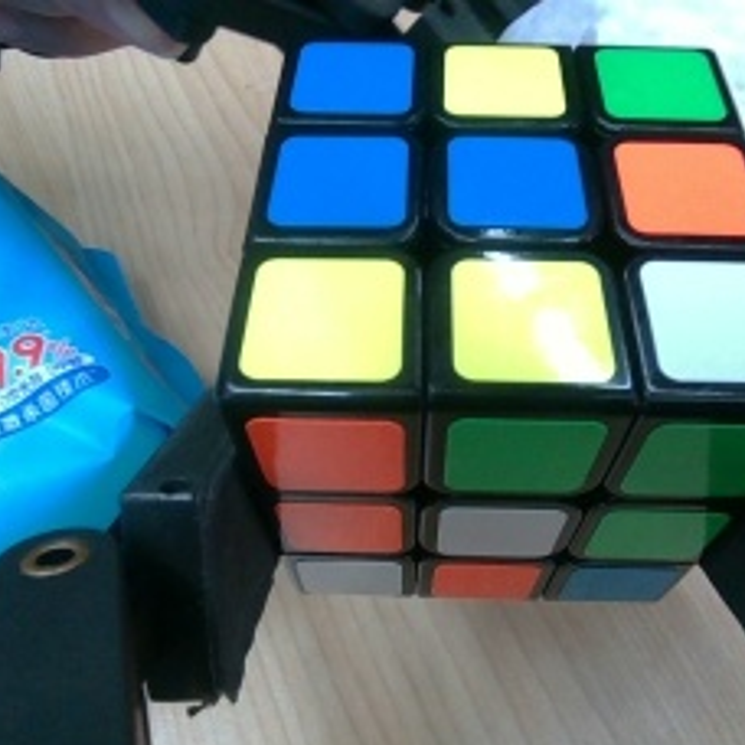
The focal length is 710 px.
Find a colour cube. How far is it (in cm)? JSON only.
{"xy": [527, 383], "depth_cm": 5.5}
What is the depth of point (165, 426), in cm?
14.5
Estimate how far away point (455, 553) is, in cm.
8.2
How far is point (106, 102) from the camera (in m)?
0.33
